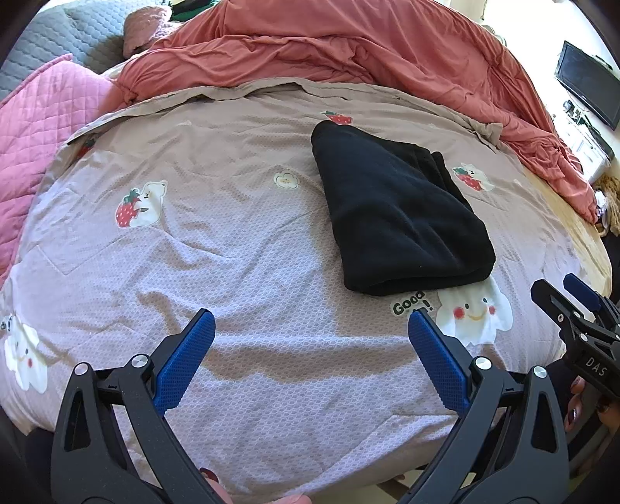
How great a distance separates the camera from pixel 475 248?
8.62 inches

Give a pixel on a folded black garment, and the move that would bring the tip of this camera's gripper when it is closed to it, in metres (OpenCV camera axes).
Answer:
[398,212], offset (0.089, -0.070, 0.093)

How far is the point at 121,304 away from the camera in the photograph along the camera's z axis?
0.184 metres

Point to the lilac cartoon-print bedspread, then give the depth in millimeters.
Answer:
(217,248), 240 millimeters

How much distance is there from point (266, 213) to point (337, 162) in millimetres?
102

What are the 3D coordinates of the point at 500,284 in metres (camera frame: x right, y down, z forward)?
(0.256, 0.049, 0.243)

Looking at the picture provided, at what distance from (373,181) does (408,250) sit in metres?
0.082

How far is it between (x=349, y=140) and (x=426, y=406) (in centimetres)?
31.5

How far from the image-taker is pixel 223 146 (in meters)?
0.345

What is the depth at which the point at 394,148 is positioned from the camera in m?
0.310

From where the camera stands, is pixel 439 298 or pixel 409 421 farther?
pixel 439 298

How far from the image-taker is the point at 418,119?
49.2cm

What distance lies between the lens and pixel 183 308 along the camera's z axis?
0.193 metres

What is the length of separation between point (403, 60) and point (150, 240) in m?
0.725

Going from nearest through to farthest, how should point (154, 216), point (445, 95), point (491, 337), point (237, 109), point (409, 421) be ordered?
point (409, 421) → point (491, 337) → point (154, 216) → point (237, 109) → point (445, 95)

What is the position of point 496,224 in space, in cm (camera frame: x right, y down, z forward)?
(32.0, -4.0, 31.5)

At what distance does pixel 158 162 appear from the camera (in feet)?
1.033

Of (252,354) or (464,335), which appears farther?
(464,335)

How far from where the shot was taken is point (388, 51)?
461 millimetres
